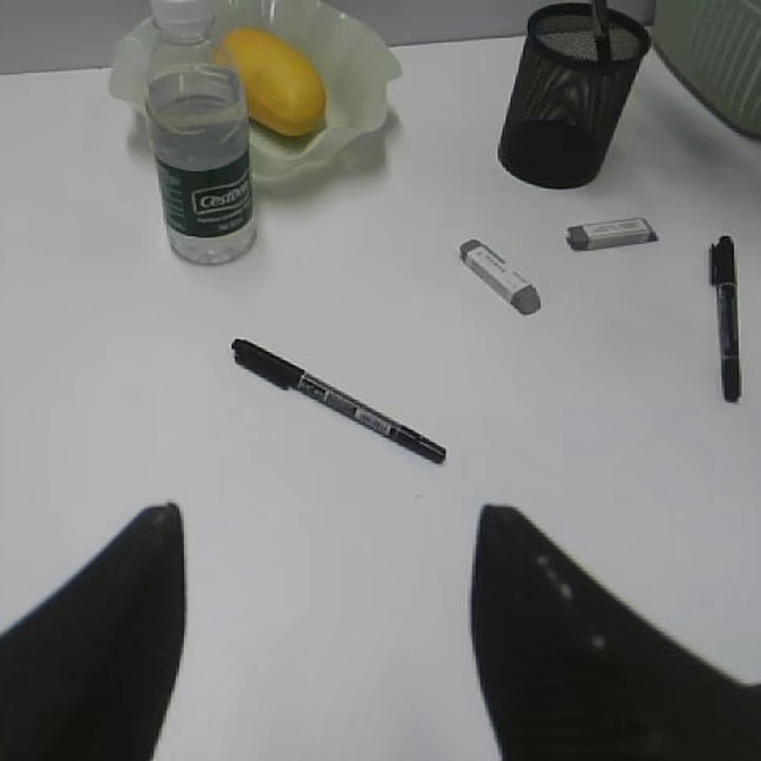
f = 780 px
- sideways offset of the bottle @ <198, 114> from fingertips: 3 inches left
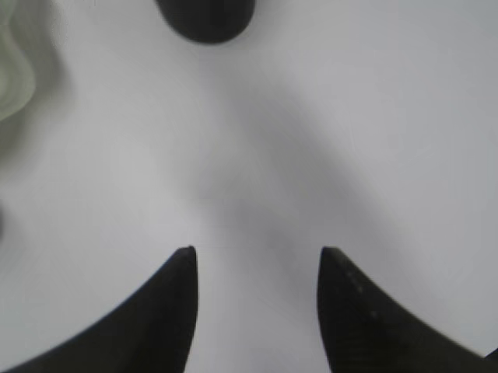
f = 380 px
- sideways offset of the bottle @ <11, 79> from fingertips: 6 inches left
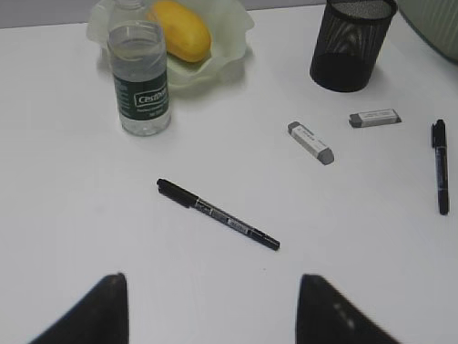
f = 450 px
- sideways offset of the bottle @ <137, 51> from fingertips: 3 inches left
